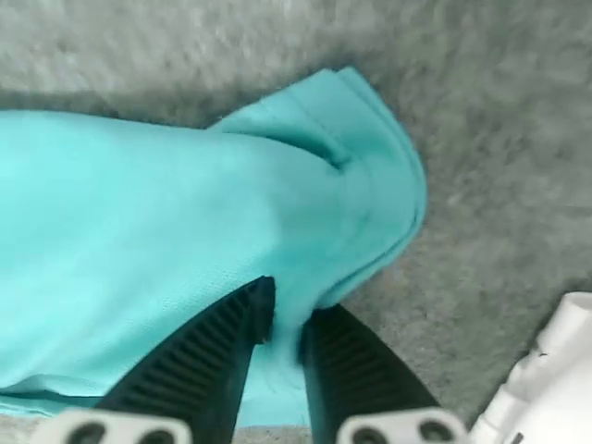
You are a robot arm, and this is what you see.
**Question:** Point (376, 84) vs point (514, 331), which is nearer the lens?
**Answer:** point (376, 84)

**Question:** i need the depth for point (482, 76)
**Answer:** I'd estimate 11.9 centimetres.

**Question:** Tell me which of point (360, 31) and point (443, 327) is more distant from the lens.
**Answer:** It's point (443, 327).

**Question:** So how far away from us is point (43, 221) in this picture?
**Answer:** About 13.4 centimetres.

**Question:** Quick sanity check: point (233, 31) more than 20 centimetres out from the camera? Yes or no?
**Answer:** No.

